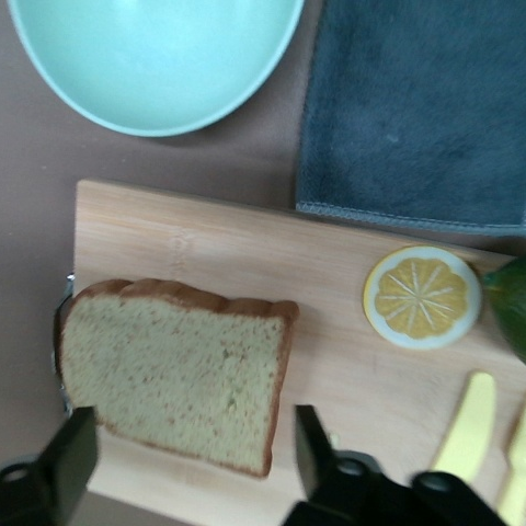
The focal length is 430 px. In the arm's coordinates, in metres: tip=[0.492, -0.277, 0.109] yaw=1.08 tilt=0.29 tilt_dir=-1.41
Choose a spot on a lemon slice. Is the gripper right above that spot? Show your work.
Lemon slice: at (422, 298)
Where the gripper would land: (236, 330)
Offset right in the image ≈ 0.098 m
Offset up in the image ≈ 0.022 m
Image right, in the arm's axes = (cos(yaw), sin(yaw)) = (cos(1.08), sin(1.08)) = (0.471, 0.882)
Image up, in the arm's axes = (-sin(yaw), cos(yaw)) = (-0.882, 0.471)
Move = offset right × image right + offset up × image up = 0.098 × (0.471, 0.882) + 0.022 × (-0.882, 0.471) = (0.027, 0.097) m
Target = tip + move = (0.492, -0.277) + (0.027, 0.097) = (0.519, -0.180) m
Distance to move = √(0.027² + 0.097²) = 0.101 m
Lined up (within 0.02 m)? 0.101 ≥ 0.02, so no
